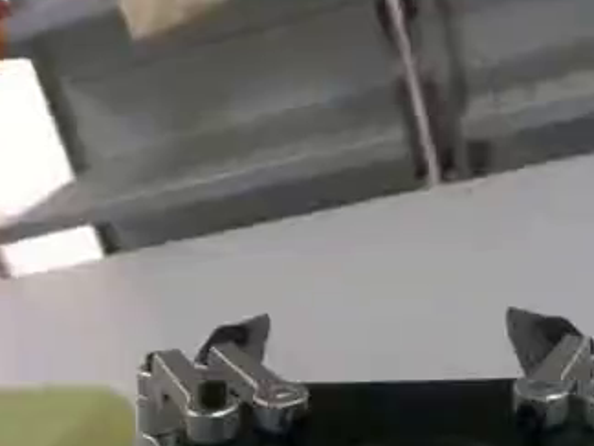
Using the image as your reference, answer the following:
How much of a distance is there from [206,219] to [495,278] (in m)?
1.260

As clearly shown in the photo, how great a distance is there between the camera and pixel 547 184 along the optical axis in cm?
46.8

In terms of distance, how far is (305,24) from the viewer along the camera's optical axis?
4.417 feet

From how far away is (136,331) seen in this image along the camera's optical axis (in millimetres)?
471

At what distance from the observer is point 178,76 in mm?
1475

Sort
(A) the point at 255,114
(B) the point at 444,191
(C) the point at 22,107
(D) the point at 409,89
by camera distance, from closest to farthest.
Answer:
(B) the point at 444,191 → (D) the point at 409,89 → (A) the point at 255,114 → (C) the point at 22,107

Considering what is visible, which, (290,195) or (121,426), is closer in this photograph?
(121,426)

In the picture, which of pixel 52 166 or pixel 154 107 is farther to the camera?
pixel 52 166

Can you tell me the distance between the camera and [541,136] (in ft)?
4.206

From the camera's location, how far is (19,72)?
6.077 feet

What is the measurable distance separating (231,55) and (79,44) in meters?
0.379

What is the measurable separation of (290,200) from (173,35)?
0.469 meters

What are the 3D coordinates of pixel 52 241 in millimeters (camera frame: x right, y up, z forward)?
(-763, -55, 2036)

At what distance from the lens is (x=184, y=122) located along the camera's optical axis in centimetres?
152.2

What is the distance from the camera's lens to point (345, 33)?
133.2 centimetres

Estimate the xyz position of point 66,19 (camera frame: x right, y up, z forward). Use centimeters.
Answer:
(-40.0, 35.8, 111.2)

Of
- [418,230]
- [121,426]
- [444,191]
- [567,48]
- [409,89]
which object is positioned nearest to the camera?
[121,426]

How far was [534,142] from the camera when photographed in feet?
4.234

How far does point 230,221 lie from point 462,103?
2.349 ft

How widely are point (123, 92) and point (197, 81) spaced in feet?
0.638

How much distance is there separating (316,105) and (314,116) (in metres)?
0.054

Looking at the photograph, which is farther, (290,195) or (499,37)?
(290,195)

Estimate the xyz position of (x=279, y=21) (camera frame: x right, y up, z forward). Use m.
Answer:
(-0.036, 0.451, 1.359)
